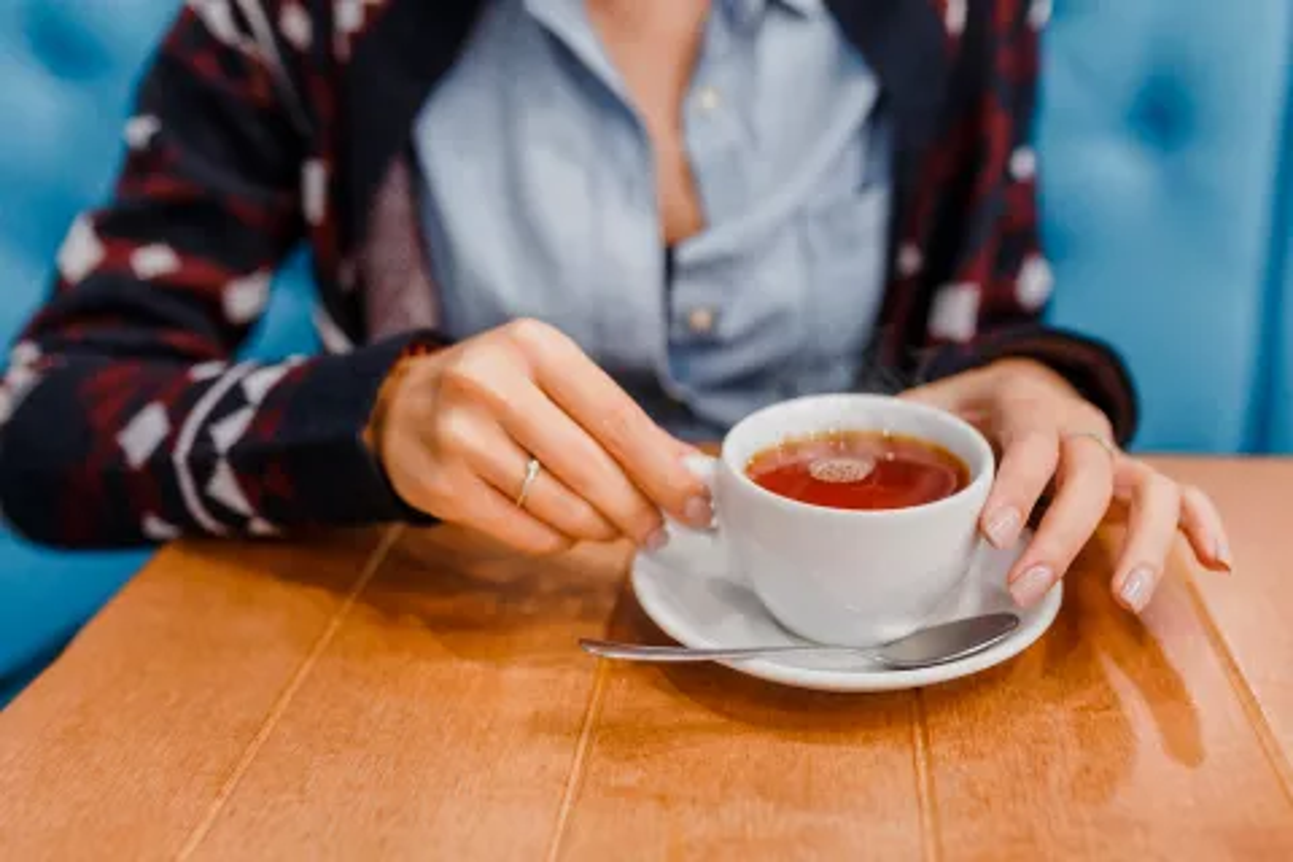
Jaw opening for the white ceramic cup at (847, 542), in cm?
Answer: My estimate is 8.4 cm.
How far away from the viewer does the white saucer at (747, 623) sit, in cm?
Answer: Looks like 67.8 cm.
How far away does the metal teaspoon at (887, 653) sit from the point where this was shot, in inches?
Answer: The metal teaspoon at (887, 653) sits about 25.7 in away.
